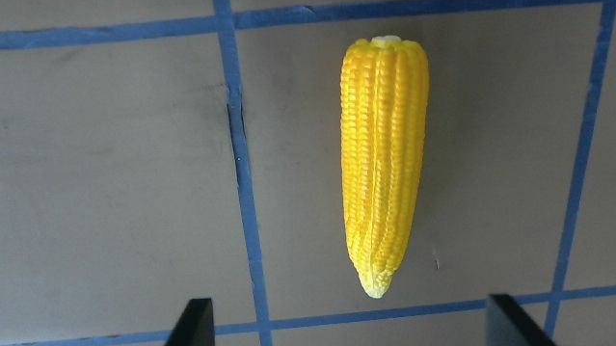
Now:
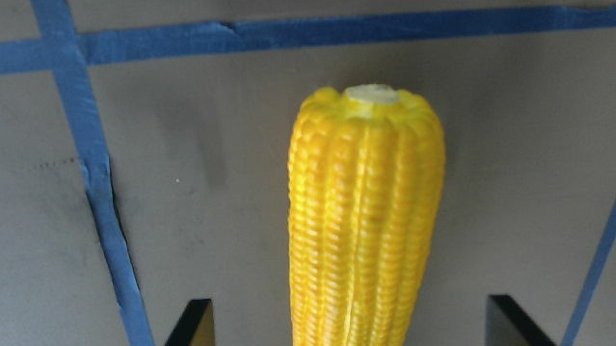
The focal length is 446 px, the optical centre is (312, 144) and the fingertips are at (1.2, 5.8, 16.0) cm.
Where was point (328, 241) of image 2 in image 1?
[361, 120]
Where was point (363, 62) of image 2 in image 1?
[386, 28]
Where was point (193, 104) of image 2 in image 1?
[288, 53]
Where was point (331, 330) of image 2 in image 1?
[365, 183]
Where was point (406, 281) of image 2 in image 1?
[409, 150]
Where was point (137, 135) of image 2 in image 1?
[257, 71]
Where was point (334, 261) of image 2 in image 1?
[365, 133]
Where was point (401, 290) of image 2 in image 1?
[406, 156]
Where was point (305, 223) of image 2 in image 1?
[349, 113]
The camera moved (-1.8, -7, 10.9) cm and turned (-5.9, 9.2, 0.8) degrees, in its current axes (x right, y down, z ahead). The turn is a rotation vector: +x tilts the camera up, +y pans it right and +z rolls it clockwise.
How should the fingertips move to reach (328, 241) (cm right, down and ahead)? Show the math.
In image 1: (361, 120)
Lens distortion: small
Without the rotation = (361, 120) rotated by (5.9, -9.2, -0.8) degrees = (289, 73)
Parallax in y = 73 - 241 = -168 px
Pixels from centre = 73 - 144 = -71 px
Depth = (focal length * move down - pixels from centre * move ahead) / parallax = (446 * (-7) - (-71) * 10.9) / (-168) = (-3122 - (-773.9)) / (-168) = -2348.1 / (-168) = 14.0 cm
Right of the camera = (x - centre x) * depth / focal length = (328 - 312) * 14.0 / 446 = 0.5 cm
Down from the camera = (y - centre y) * depth / focal length = (241 - 144) * 14.0 / 446 = 3.0 cm
From the fingertips = (right, down, depth) - fingertips = (0.5, 3.0, 14.0) - (1.2, 5.8, 16.0) = (-0.7, -2.8, -2.0) cm
Would closing now pinch that exact spot? no
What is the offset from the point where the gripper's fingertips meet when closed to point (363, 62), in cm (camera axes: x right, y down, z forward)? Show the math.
In image 1: (386, 28)
Lens distortion: small
Without the rotation = (386, 28) rotated by (5.9, -9.2, -0.8) degrees = (313, -21)
Parallax in y = -21 - 62 = -83 px
Pixels from centre = -21 - 144 = -165 px
Depth = (focal length * move down - pixels from centre * move ahead) / parallax = (446 * (-7) - (-165) * 10.9) / (-83) = (-3122 - (-1798.5)) / (-83) = -1323.5 / (-83) = 15.9 cm
Right of the camera = (x - centre x) * depth / focal length = (363 - 312) * 15.9 / 446 = 1.8 cm
Down from the camera = (y - centre y) * depth / focal length = (62 - 144) * 15.9 / 446 = -2.9 cm
From the fingertips = (right, down, depth) - fingertips = (1.8, -2.9, 15.9) - (1.2, 5.8, 16.0) = (0.6, -8.7, -0.1) cm
Would closing now pinch that exact spot? no
